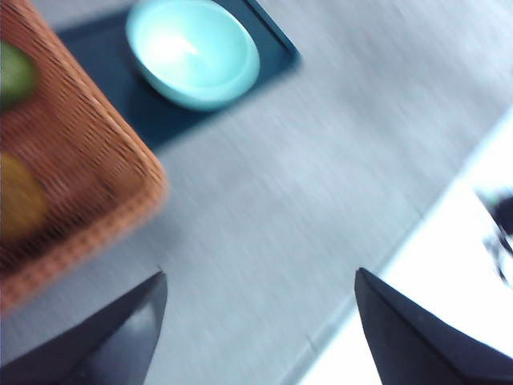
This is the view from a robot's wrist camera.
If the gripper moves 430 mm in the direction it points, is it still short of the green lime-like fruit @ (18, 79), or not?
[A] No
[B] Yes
[A] No
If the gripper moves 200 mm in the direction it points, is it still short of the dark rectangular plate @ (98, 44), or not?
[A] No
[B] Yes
[B] Yes
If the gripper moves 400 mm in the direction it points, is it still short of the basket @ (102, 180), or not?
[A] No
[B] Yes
[A] No
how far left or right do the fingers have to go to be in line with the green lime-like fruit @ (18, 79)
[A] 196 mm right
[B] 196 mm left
[B] 196 mm left
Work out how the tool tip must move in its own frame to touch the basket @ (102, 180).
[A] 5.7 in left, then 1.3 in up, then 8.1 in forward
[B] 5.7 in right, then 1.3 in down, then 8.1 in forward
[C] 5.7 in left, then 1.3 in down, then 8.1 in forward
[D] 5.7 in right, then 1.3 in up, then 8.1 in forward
[C] 5.7 in left, then 1.3 in down, then 8.1 in forward
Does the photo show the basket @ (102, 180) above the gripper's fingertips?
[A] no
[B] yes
[B] yes
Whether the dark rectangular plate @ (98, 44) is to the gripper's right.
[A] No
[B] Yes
[A] No
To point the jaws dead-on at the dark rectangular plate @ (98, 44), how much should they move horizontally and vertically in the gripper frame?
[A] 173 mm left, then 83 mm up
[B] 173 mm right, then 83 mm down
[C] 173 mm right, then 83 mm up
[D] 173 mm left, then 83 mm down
[A] 173 mm left, then 83 mm up
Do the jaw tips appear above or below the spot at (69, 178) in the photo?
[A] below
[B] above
[A] below
